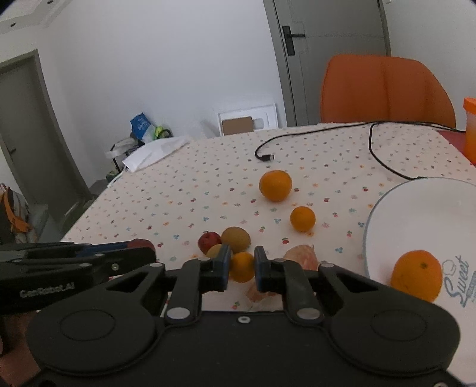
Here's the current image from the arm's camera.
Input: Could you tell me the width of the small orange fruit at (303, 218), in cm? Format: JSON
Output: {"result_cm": 2.4}
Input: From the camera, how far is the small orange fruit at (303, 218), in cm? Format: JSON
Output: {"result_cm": 20.5}
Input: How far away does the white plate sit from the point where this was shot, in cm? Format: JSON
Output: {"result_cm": 16.2}
